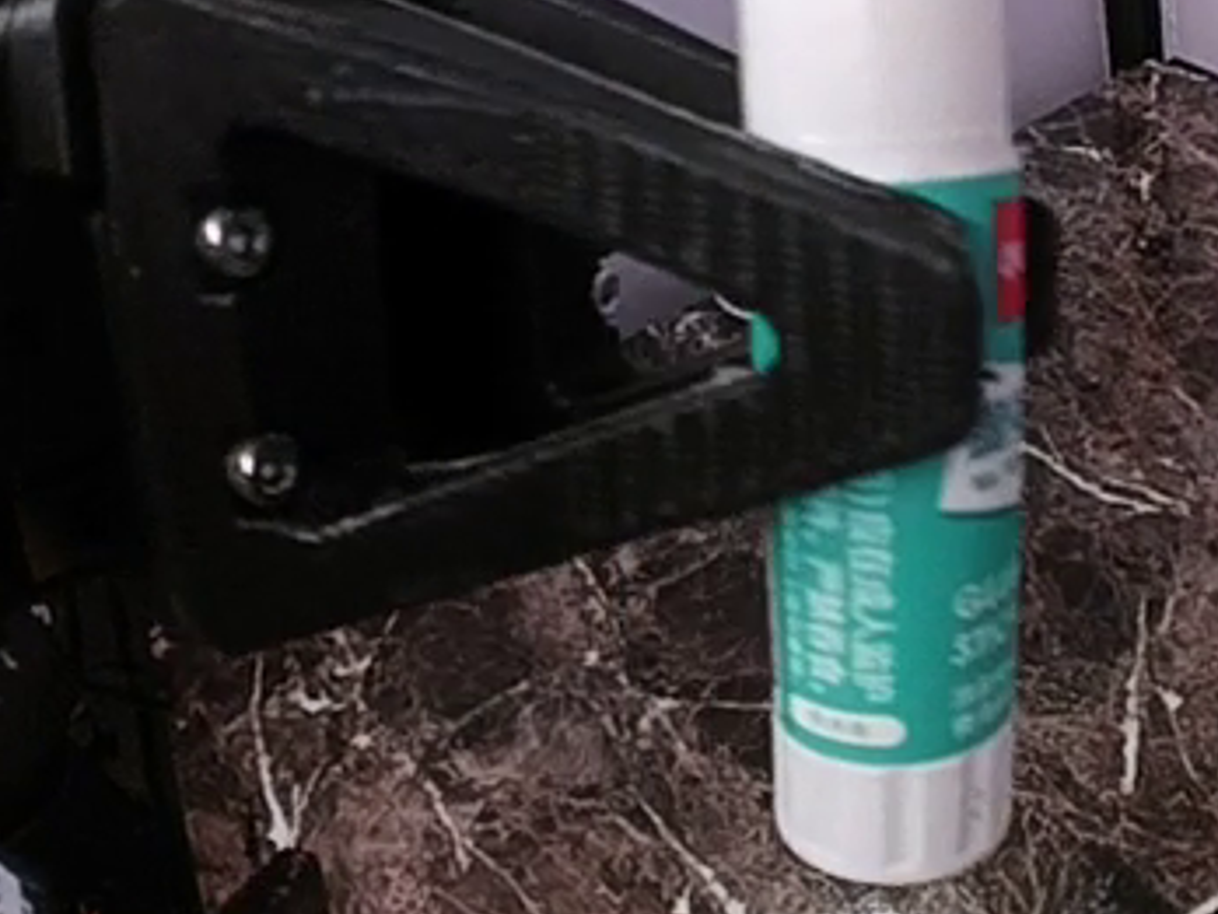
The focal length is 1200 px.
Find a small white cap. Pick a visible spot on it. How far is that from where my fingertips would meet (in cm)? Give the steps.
Where the fingertips would meet: at (689, 913), depth ≈ 9.4 cm
Small white cap: at (869, 12), depth ≈ 8.8 cm
Ahead = object depth - fingertip depth = 8.8 - 9.4 = -0.6 cm
Right of the fingertips ≈ 1.4 cm
Down from the fingertips ≈ -7.4 cm
Straight-line distance = √(ahead² + right² + down²) = √((-0.6)² + 1.4² + (-7.4)²) = 7.6 cm
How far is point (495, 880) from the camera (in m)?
0.403
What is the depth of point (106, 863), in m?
0.410
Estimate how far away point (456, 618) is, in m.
0.516
